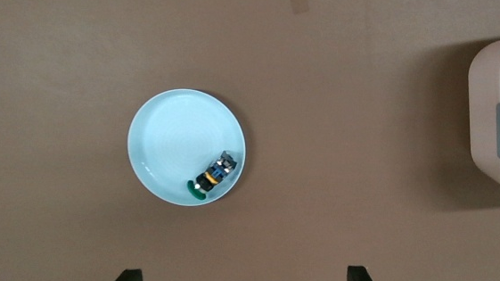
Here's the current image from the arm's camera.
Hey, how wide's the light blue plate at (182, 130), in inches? 7.2 inches
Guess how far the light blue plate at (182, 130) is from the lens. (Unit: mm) 544 millimeters
